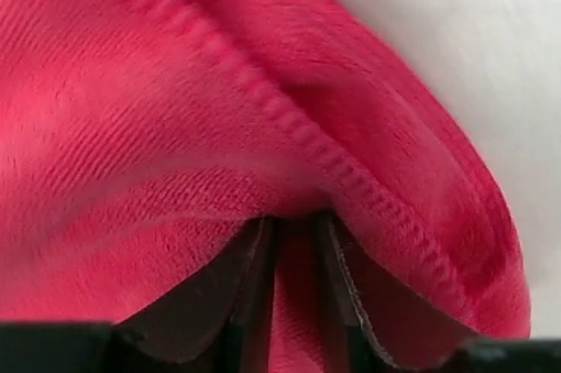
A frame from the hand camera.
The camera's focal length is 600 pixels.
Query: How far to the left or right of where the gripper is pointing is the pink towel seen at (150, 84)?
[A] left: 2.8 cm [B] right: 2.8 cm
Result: [A]
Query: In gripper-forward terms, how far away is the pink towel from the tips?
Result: 0.6 cm
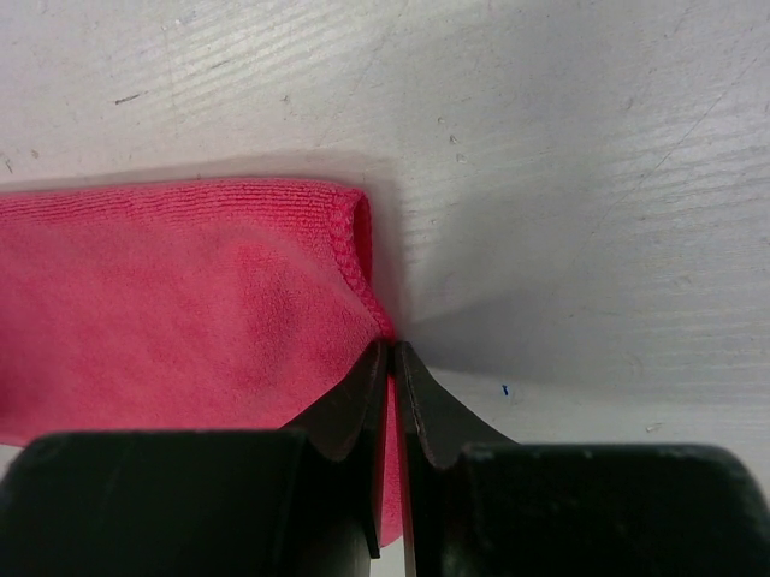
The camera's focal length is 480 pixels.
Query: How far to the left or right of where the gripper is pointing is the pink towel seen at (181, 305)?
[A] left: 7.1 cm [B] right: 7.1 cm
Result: [A]
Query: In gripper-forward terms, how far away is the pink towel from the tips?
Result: 1.8 cm
